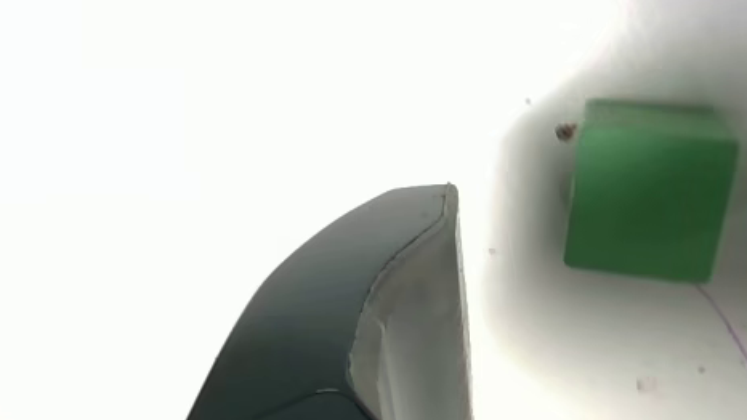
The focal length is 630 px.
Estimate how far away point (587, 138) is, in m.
0.164
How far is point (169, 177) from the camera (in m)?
0.238
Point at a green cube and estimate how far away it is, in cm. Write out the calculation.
Position in the image: (654, 167)
Edge pixels: (575, 182), (728, 199)
Span in pixels = √((728 - 575)² + (199 - 182)²) = 154 px
Actual span ≈ 4.0 cm
Distance from the camera = focal length · actual span / span in pixels = 630 · 4.0 / 154 = 16.4 cm
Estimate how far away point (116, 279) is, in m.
0.265
